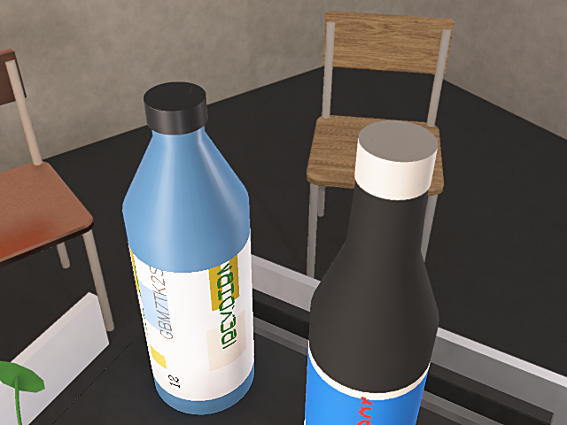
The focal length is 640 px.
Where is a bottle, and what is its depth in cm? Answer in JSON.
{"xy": [191, 257], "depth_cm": 32.9}
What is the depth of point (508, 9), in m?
3.11
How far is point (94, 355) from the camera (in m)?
1.20
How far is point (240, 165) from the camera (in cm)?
291.7
